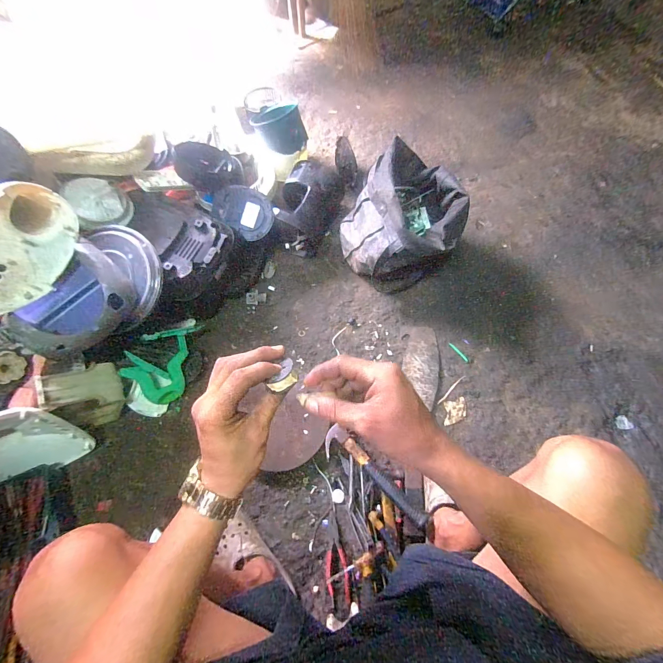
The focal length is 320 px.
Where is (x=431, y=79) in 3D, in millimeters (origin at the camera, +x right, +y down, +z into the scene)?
(432, -1088, 1389)

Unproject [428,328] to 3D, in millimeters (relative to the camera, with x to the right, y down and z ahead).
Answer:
(286, -10, 946)

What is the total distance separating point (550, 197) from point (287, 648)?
1.360m

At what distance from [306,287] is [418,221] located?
380mm

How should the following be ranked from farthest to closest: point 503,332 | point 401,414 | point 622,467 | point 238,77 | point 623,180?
point 238,77
point 623,180
point 503,332
point 622,467
point 401,414

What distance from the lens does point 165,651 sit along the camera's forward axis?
284 millimetres

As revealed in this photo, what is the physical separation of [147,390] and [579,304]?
3.976ft

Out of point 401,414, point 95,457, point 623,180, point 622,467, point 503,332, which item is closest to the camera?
point 401,414

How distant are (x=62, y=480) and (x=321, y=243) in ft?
2.998

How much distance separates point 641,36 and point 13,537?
2.549 meters

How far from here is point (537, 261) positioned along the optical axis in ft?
3.300

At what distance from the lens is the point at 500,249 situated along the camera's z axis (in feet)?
3.368

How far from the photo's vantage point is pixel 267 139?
103.5cm

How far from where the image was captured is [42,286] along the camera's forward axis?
0.639 meters

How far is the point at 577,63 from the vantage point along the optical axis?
1307mm

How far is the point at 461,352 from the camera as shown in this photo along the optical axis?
35.77 inches

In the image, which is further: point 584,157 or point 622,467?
point 584,157

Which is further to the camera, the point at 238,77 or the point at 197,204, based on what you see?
the point at 238,77

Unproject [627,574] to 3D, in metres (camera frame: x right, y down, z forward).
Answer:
(0.246, 0.202, 0.267)

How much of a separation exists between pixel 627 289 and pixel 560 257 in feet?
0.640

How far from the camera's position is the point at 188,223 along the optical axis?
823 mm

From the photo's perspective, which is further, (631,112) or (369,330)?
(631,112)

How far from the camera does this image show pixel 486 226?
106.3 cm
